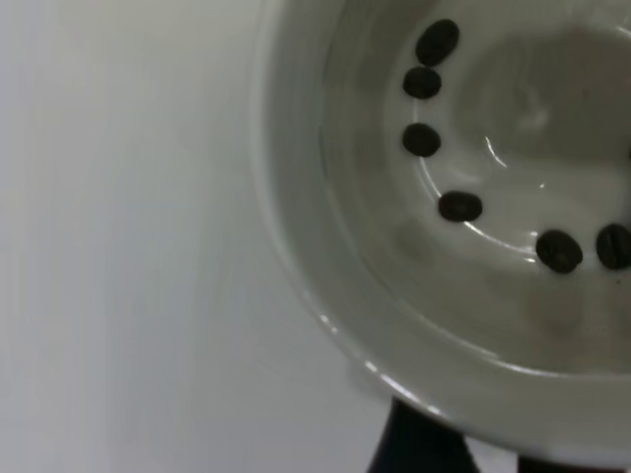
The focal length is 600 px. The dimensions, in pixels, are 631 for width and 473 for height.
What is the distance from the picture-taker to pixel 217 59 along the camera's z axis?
0.194 m

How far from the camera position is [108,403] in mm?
242

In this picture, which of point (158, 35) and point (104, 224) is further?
point (104, 224)

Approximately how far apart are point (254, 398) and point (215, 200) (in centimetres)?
7.2

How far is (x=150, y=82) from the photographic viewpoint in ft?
0.675

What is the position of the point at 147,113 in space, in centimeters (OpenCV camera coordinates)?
(-6.0, -4.5, 20.9)

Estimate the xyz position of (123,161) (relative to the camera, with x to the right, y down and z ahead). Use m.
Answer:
(-0.071, -0.030, 0.216)

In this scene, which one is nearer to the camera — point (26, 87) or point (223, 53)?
point (223, 53)

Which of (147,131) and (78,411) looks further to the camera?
(78,411)

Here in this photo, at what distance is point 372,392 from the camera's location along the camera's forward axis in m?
0.199

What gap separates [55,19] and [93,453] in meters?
0.170

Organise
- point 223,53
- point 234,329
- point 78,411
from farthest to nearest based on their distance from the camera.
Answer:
point 78,411 > point 234,329 > point 223,53

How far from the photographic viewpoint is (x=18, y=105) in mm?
229

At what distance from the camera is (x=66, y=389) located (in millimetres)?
250

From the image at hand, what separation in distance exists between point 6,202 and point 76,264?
40 mm

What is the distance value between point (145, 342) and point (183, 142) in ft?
0.257

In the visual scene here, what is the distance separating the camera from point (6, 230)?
0.802 feet

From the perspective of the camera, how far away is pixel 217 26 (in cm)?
19.1

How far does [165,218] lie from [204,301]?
33 mm

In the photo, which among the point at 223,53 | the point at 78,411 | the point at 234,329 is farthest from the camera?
the point at 78,411

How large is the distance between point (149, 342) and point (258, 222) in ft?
0.225

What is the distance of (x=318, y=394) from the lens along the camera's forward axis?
0.673 ft

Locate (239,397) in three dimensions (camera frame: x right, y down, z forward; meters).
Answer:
(-0.030, 0.055, 0.218)
